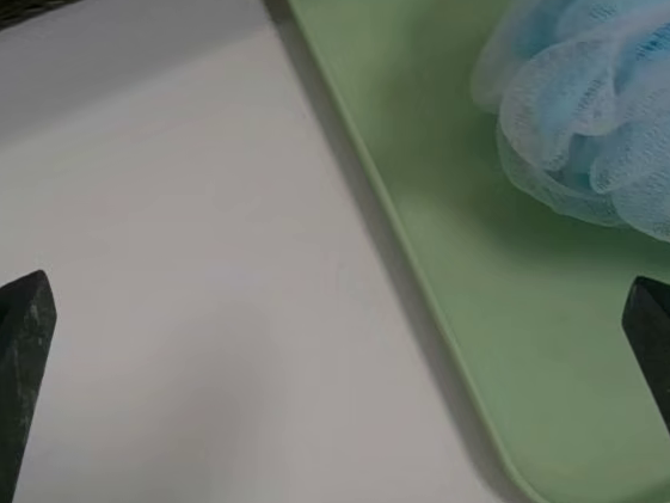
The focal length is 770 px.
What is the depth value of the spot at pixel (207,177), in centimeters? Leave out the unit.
30
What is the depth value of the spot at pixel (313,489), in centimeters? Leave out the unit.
26
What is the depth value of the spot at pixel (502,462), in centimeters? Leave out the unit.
26
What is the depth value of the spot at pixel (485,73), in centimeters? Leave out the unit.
27
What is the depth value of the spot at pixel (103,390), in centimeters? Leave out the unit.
27
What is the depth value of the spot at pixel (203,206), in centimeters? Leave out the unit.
29
